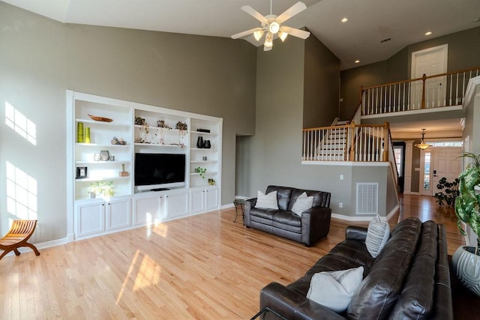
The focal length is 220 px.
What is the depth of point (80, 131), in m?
3.932
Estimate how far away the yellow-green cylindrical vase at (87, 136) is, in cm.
402.7
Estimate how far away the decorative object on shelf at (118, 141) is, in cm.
441.8
